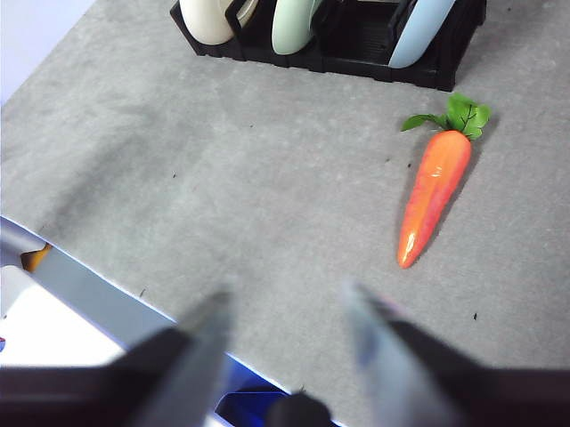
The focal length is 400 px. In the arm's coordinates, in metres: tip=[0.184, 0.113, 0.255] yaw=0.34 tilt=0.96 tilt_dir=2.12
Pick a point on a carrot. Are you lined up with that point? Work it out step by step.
Carrot: at (443, 164)
Where the gripper would land, going straight down: (374, 395)
Error right in the image ≈ 0.089 m
Error up in the image ≈ 0.190 m
Image right, in the arm's axes = (cos(yaw), sin(yaw)) = (cos(0.34), sin(0.34)) = (0.943, 0.333)
Image up, in the arm's axes = (-sin(yaw), cos(yaw)) = (-0.333, 0.943)
Move = error right × image right + error up × image up = 0.089 × (0.943, 0.333) + 0.190 × (-0.333, 0.943) = (0.021, 0.209) m
Target = tip + move = (0.184, 0.113) + (0.021, 0.209) = (0.205, 0.322) m
Length of the move = √(0.021² + 0.209²) = 0.210 m
Lined up (within 0.02 m)? 0.210 ≥ 0.02, so no
